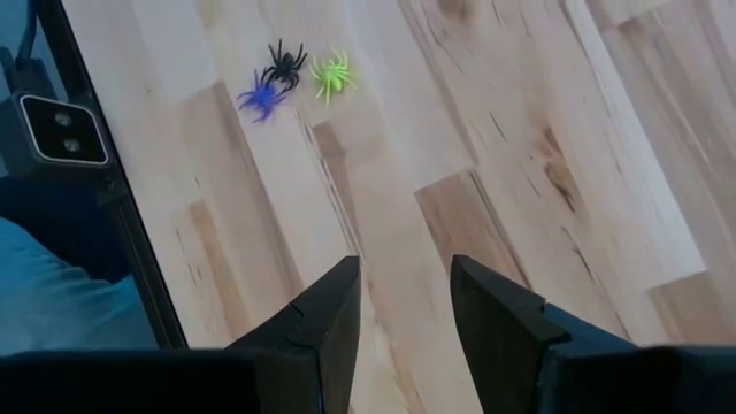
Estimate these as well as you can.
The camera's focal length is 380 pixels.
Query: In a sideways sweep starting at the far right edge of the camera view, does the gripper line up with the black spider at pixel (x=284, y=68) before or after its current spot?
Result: after
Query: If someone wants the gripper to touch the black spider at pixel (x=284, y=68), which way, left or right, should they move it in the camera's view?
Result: left
